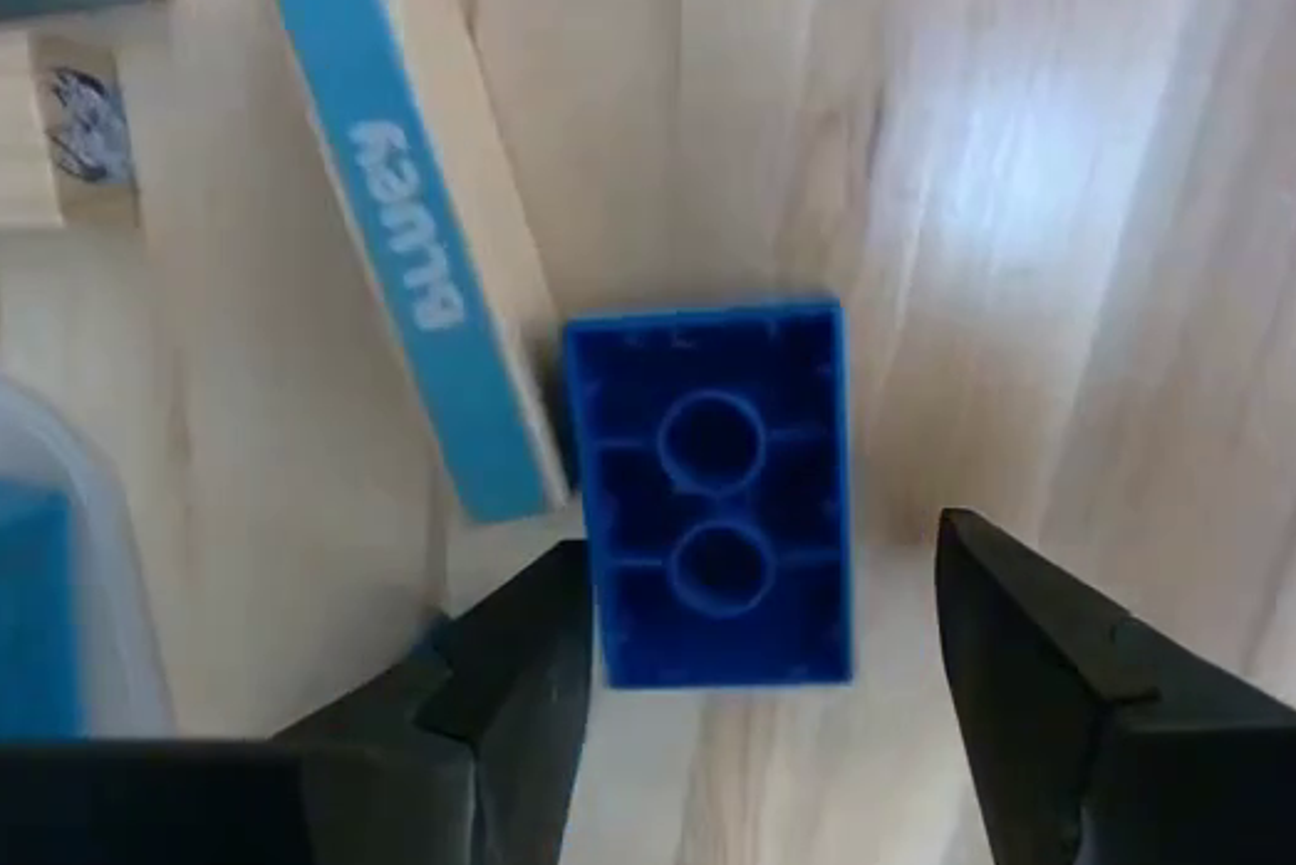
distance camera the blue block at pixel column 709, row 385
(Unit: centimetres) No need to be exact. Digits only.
10

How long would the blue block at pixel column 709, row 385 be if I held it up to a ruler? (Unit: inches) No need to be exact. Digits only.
2

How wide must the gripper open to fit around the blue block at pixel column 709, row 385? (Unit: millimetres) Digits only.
32

